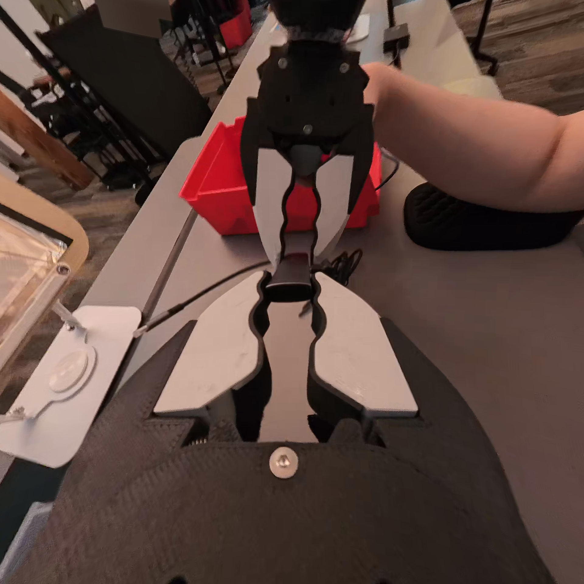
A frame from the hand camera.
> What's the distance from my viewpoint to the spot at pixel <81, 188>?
241.7 centimetres
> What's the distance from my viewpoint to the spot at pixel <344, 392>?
6.7 centimetres
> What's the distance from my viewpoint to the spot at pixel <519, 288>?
28.2 centimetres
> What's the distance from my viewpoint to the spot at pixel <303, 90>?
16.5 centimetres
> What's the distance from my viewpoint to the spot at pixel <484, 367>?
25.2 centimetres
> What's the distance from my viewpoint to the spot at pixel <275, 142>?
18.3 centimetres
